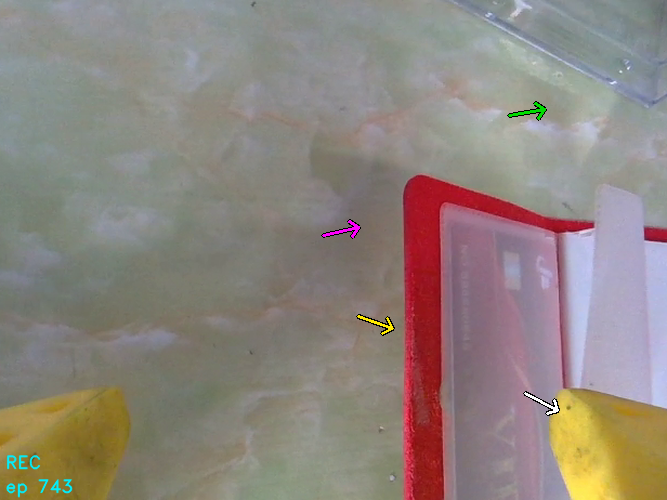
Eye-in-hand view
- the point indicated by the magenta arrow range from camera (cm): 13.2
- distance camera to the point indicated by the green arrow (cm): 16.1
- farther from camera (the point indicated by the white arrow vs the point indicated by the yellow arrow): point indicated by the yellow arrow
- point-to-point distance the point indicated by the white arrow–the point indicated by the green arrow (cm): 11.6
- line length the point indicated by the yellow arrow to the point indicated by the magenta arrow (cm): 3.2
